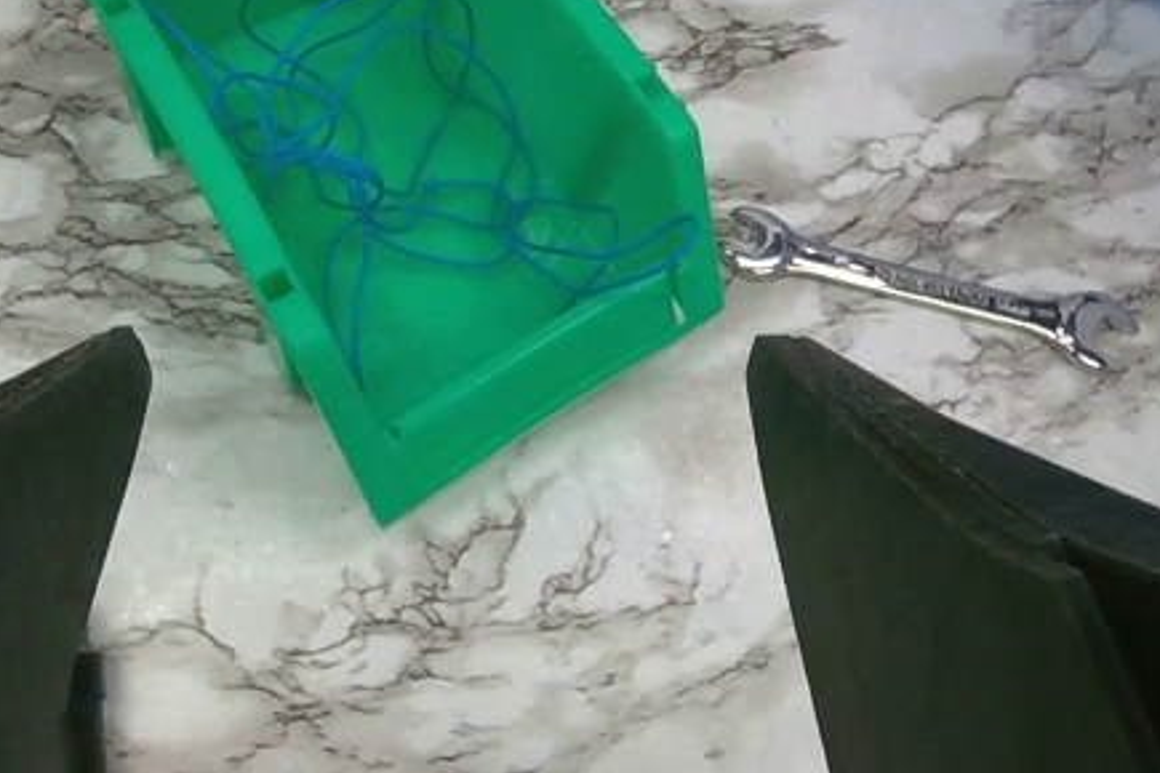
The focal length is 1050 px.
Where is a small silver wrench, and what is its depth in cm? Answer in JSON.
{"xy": [918, 289], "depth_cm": 35.6}
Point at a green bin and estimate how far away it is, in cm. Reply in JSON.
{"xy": [558, 35], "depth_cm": 30.4}
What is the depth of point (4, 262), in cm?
31.9
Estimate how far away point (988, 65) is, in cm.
40.3
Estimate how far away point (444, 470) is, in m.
0.28
